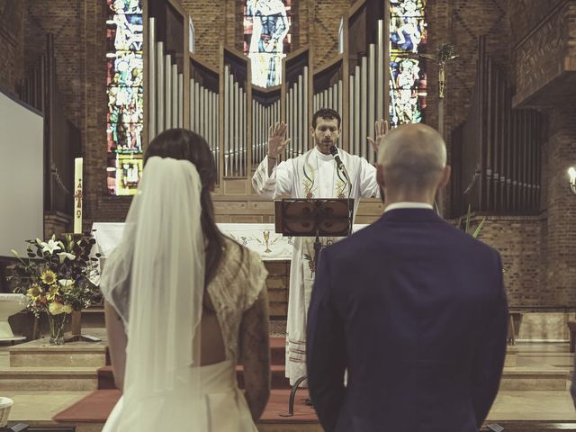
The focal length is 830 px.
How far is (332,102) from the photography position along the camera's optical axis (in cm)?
1072

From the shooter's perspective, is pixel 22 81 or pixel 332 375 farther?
pixel 22 81

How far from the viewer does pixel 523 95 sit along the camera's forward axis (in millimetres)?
12273

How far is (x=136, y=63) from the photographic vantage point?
48.9 ft

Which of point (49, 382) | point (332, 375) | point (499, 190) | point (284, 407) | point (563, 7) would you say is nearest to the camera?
point (332, 375)

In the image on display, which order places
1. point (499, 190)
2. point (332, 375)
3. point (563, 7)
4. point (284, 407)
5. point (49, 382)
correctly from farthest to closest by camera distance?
1. point (499, 190)
2. point (563, 7)
3. point (49, 382)
4. point (284, 407)
5. point (332, 375)

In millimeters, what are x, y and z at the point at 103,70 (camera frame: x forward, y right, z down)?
(14820, -3312, -2603)

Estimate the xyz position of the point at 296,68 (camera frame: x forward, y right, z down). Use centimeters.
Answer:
(1109, 11, -197)

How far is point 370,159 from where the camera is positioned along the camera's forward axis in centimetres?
1022

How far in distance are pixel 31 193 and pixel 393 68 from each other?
6873 millimetres

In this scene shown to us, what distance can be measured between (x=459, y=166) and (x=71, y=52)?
23.3 ft

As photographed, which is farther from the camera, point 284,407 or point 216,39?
point 216,39

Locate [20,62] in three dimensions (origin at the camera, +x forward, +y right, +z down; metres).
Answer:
(13.77, -4.46, -2.55)

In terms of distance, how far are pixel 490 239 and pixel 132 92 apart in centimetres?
680

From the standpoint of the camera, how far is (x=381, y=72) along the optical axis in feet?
34.3

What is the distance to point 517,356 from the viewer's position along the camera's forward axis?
8.62 metres

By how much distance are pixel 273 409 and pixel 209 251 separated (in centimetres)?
333

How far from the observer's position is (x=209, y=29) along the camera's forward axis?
14.6 metres

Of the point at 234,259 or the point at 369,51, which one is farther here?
the point at 369,51

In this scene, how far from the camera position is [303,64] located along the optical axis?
36.2 feet

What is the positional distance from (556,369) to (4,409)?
433 cm

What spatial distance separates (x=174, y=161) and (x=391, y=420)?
87 centimetres

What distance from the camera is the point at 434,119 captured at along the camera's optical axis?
14.6 m
